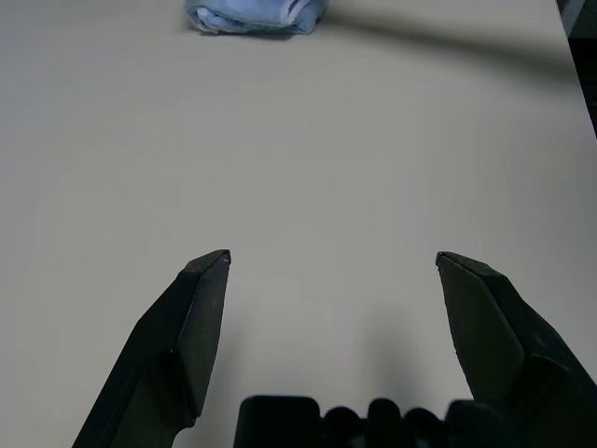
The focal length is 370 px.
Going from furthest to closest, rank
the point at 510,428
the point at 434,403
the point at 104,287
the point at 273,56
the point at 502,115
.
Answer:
the point at 273,56, the point at 502,115, the point at 104,287, the point at 434,403, the point at 510,428

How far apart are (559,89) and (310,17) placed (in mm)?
288

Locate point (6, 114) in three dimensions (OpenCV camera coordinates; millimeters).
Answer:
(-318, -123, 393)

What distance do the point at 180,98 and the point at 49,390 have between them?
0.290 metres

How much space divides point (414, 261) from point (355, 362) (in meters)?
0.072

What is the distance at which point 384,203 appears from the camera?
9.85 inches

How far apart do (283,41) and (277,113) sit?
0.550 feet

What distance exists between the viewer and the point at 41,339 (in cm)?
20.3

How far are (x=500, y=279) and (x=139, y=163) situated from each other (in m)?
0.290

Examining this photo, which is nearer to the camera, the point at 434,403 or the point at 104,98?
the point at 434,403

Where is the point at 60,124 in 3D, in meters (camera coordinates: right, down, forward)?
(-0.241, -0.104, 0.366)

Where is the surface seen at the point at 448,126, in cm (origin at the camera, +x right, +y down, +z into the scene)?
(12.6, -8.4, 30.3)

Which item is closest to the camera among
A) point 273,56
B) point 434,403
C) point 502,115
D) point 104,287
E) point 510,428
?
point 510,428

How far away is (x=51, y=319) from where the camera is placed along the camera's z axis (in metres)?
0.211

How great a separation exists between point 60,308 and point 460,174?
27.8 cm

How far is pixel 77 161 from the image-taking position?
1.043 ft

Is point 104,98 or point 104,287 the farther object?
point 104,98

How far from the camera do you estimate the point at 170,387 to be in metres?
0.078

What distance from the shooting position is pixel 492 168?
0.866 ft

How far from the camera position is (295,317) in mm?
199

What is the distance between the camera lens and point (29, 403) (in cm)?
18.0

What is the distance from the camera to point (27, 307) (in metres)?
0.219

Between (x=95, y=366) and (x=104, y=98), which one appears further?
(x=104, y=98)
